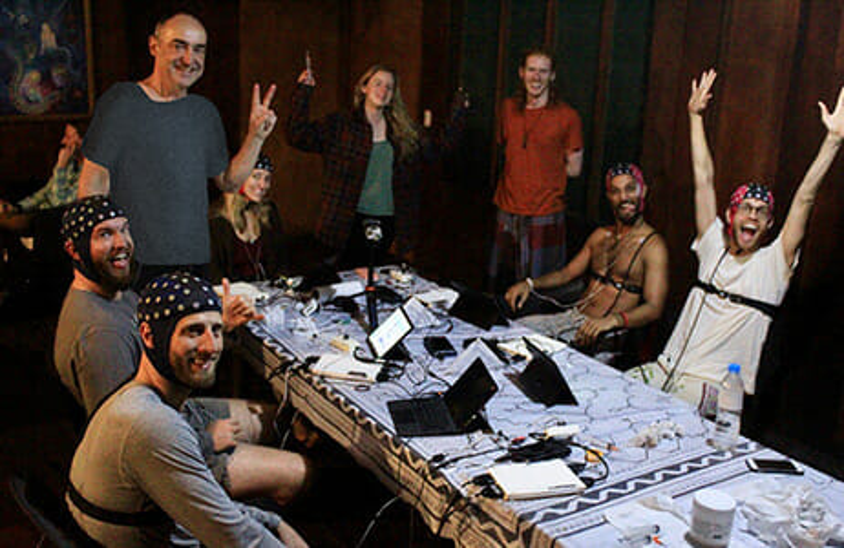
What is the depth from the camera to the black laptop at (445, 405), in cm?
270.9
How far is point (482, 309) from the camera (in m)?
3.67
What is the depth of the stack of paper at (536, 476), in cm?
231.6
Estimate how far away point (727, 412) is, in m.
2.64
